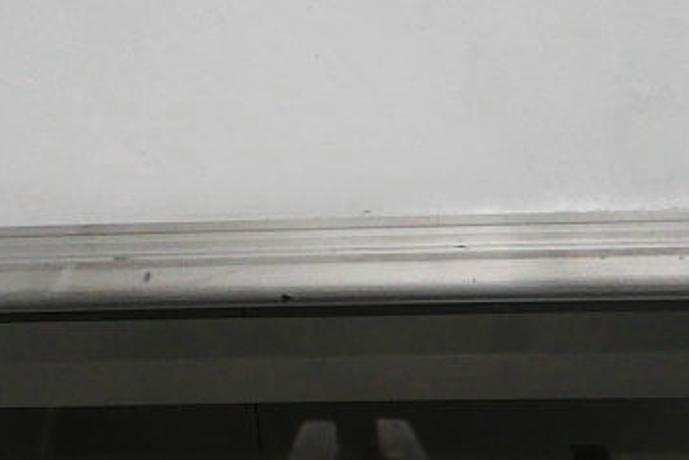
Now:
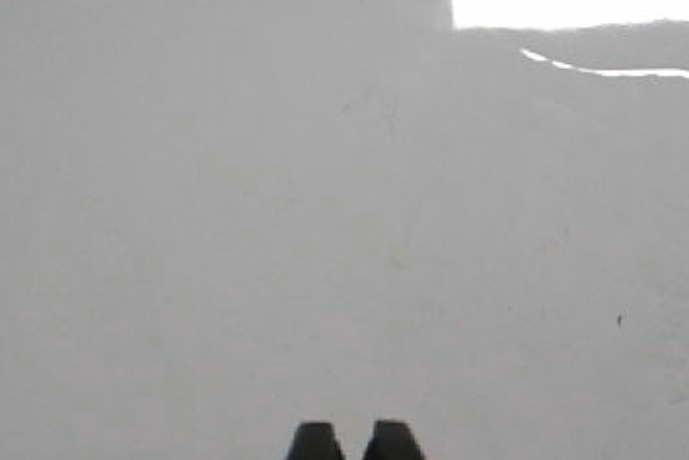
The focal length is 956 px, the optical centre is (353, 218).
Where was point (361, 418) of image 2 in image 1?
[349, 56]
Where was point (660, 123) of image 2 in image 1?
out of view
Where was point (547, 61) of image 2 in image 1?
out of view
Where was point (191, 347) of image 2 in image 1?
out of view
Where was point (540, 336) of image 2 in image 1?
out of view
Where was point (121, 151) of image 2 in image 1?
out of view
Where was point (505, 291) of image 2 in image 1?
out of view
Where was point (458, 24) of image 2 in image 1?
out of view
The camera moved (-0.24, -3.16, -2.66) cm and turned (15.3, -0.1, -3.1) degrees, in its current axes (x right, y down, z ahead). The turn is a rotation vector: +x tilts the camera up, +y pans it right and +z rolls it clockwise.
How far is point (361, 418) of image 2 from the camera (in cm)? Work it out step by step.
In image 1: (349, 56)
Lens distortion: small
Without the rotation = (349, 56) rotated by (-15.3, 0.1, 3.1) degrees = (352, 313)
Parallax in y = 313 - 418 = -105 px
Pixels from centre = 313 - 218 = 95 px
Depth = (focal length * move down - pixels from centre * move ahead) / parallax = (956 * (-3.16) - 95 * (-2.66)) / (-105) = (-3020.96 - (-252.7)) / (-105) = -2768.26 / (-105) = 26.4 cm
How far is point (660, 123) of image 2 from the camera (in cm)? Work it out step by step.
In image 1: out of view, so can't triangulate
Depth ~ 28.8 cm
